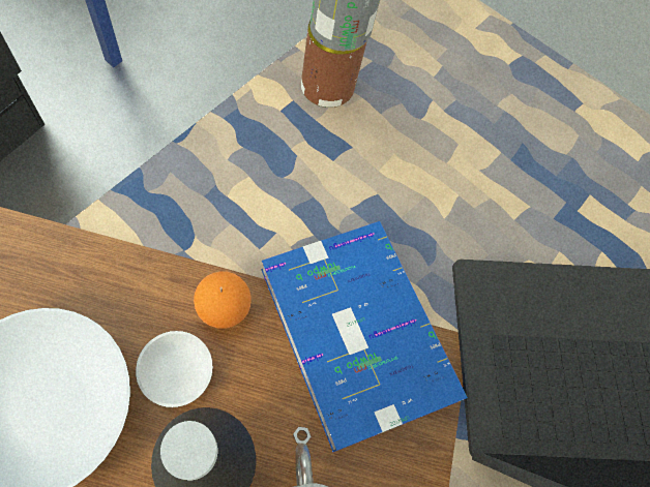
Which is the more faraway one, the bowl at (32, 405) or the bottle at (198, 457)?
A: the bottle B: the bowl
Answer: B: the bowl
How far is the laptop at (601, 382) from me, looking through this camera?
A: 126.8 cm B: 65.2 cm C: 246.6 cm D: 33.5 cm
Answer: B: 65.2 cm
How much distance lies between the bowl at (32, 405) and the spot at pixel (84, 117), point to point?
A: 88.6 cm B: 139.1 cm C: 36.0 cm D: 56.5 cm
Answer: B: 139.1 cm
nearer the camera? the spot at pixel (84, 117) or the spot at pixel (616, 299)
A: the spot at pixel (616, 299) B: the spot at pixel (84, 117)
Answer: A: the spot at pixel (616, 299)
